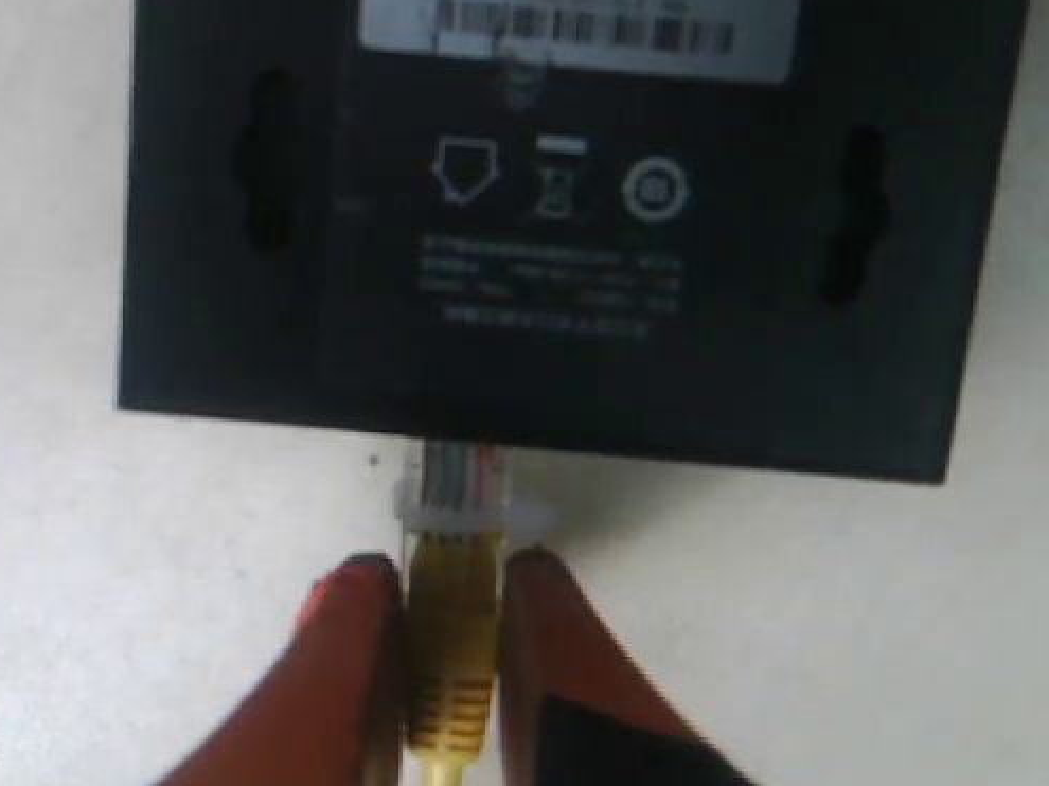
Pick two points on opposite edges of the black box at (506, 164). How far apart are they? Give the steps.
Actual size: about 8.0 cm
Edge pixels: (130, 129), (990, 210)
Size in the image = sqrt((990 - 130)^2 + (210 - 129)^2) = 864 px
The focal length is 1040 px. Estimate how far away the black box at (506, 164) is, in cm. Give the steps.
Depth = focal length * actual size / size in the image = 1040 * 8.0 / 864 = 9.6 cm
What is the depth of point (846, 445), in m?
0.104
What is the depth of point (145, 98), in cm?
9.7
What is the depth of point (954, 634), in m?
0.137
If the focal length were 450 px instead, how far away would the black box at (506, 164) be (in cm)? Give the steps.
Depth = focal length * actual size / size in the image = 450 * 8.0 / 864 = 4.2 cm
